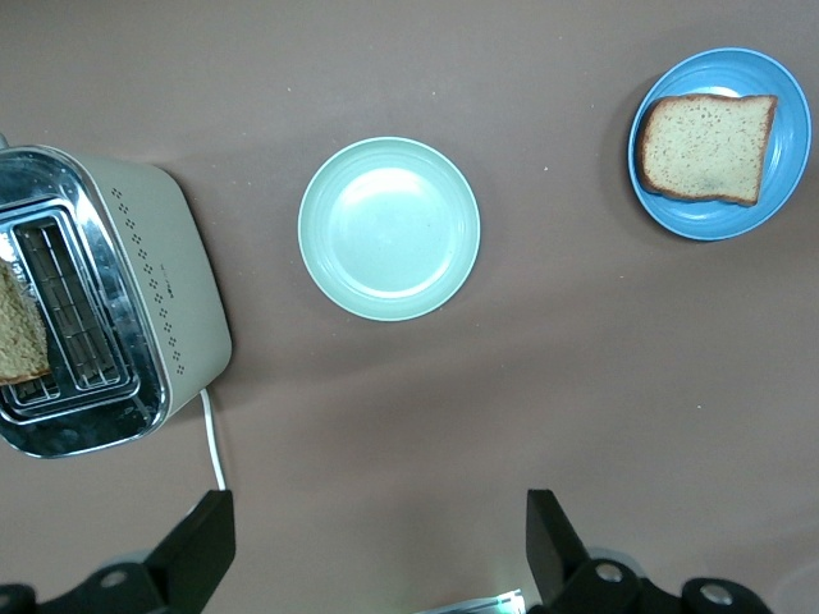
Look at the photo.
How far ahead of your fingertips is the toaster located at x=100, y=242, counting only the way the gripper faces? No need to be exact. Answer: Something like 0.23 metres.
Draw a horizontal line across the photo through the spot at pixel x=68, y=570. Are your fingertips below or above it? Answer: In the photo, the fingertips are above the spot at pixel x=68, y=570.
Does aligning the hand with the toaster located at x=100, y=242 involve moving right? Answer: no
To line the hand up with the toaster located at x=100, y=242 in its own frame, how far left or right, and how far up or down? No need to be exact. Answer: The gripper should go 0.23 metres left and 0.10 metres up.
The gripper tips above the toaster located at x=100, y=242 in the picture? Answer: No.
